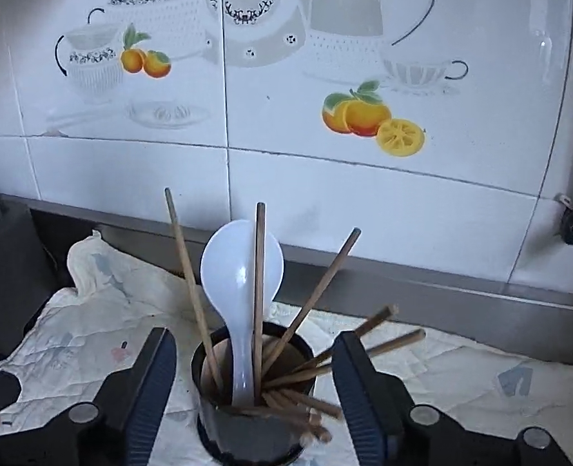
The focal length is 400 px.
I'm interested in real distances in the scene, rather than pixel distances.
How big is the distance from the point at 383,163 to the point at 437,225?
0.296 ft

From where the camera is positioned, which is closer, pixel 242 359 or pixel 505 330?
pixel 242 359

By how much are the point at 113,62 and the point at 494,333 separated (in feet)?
1.775

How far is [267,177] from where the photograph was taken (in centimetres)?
42.2

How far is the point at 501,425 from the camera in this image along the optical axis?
0.361 meters

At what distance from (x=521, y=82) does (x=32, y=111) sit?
0.594m

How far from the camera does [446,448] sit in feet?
0.225

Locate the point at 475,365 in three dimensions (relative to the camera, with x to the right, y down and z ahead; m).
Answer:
(0.221, 0.151, 0.403)

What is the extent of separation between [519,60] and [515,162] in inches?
3.94

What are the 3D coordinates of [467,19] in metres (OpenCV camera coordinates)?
(0.163, -0.186, 0.285)

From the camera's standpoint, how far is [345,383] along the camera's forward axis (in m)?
0.108

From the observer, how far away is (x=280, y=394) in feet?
0.996

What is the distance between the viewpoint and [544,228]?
0.362 m

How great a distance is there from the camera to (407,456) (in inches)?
2.91

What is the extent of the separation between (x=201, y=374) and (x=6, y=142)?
19.25 inches

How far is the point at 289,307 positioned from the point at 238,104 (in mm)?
239

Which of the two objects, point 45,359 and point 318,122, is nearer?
point 318,122

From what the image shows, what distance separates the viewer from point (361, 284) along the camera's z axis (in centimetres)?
42.8

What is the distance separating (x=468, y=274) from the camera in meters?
0.416

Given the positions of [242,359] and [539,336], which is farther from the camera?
[539,336]

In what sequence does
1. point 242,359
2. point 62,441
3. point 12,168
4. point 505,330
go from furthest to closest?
point 12,168
point 505,330
point 242,359
point 62,441

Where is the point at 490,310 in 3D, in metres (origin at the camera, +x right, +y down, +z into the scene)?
(0.232, 0.086, 0.398)

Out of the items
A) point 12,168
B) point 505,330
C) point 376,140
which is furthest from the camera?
point 12,168
